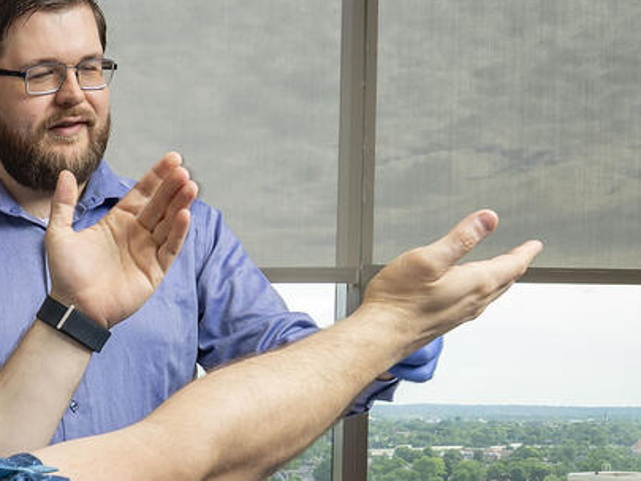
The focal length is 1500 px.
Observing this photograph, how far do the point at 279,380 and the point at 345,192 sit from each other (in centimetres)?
319

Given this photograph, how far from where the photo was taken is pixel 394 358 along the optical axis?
121 cm

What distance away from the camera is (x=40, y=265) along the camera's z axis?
1.89 m

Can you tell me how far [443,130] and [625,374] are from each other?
86 cm

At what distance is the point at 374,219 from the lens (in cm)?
428

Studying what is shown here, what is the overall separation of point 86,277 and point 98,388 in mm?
500

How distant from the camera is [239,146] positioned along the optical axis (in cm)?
425

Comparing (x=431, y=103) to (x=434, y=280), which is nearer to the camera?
(x=434, y=280)

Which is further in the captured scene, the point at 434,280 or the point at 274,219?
the point at 274,219

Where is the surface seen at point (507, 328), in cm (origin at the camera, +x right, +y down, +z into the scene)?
(51, 25, 441)

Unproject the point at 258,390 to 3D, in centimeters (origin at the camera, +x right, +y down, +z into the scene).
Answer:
(-5, 11, 109)

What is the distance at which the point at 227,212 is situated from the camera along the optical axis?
4250mm

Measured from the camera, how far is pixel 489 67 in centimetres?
433

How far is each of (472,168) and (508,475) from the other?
2.93 ft

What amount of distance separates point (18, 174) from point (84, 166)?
0.09 metres

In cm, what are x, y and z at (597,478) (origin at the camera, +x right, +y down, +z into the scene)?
(77, 67, 446)

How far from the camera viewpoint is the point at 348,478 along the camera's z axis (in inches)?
170

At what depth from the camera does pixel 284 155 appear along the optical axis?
4.26 meters

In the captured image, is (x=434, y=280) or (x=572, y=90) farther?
(x=572, y=90)

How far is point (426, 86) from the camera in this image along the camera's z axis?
4299 mm

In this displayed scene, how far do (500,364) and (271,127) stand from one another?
941 millimetres
